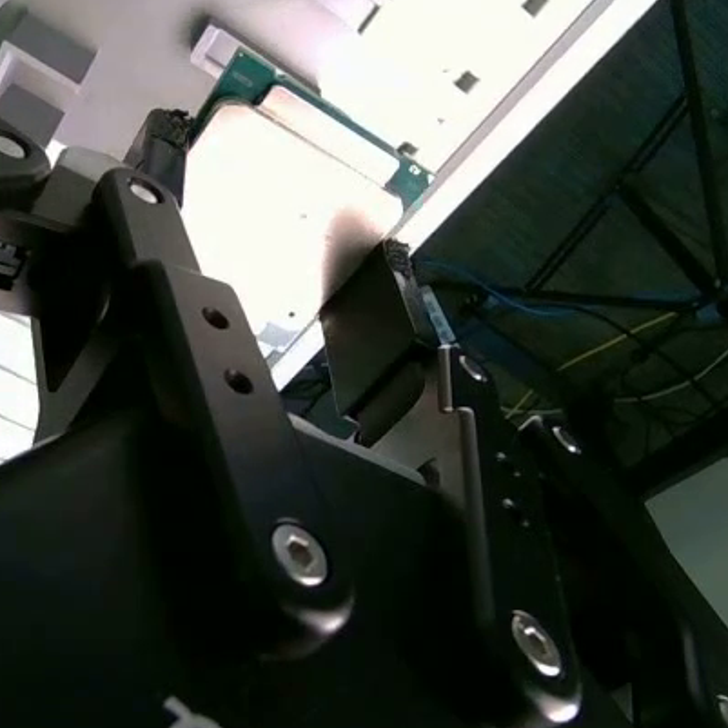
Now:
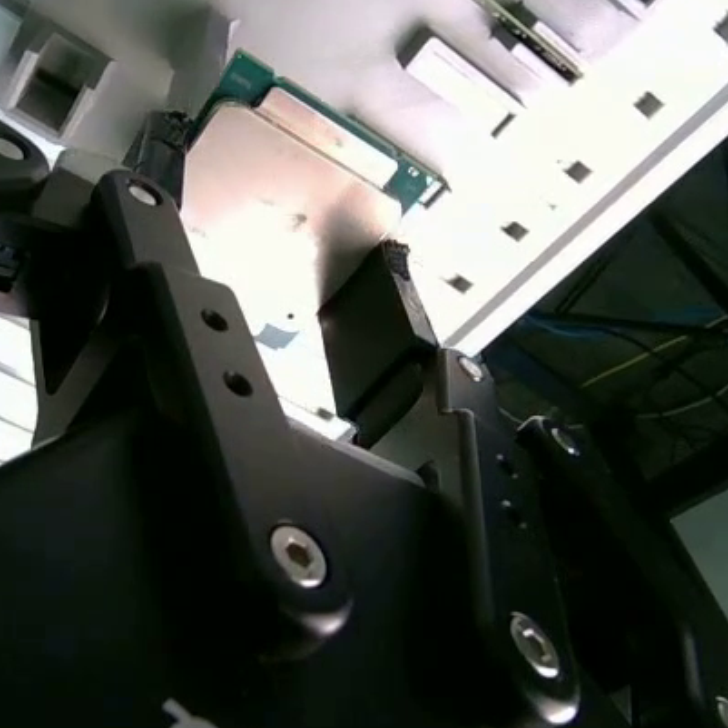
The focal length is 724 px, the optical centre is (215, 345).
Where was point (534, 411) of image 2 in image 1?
[510, 395]
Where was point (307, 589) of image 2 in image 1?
on the gripper
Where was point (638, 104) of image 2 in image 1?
[518, 3]
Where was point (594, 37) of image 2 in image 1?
out of view
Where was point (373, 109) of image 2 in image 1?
[229, 9]
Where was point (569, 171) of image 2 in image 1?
[451, 82]
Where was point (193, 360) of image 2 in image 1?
on the gripper
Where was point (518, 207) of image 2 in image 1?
[401, 124]
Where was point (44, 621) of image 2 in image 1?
on the gripper
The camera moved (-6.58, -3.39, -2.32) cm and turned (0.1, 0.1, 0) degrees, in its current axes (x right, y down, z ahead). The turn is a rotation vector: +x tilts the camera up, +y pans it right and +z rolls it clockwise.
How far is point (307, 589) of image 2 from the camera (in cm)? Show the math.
In image 1: it moves with the camera, so can't triangulate
Depth ~ 6.5 cm
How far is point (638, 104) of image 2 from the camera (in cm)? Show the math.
In image 1: (518, 3)
Lens distortion: small
Without the rotation = (518, 3) rotated by (-0.1, -0.1, 0) degrees = (516, 5)
Disparity in x = 516 - 638 = -122 px
Pixels from centre = 516 - 215 = 301 px
Depth = (focal length * move right - pixels from centre * move ahead) / disparity = (724 * (-6.58) - 301 * (-2.32)) / (-122) = (-4763.92 - (-698.32)) / (-122) = -4065.6 / (-122) = 33.3 cm
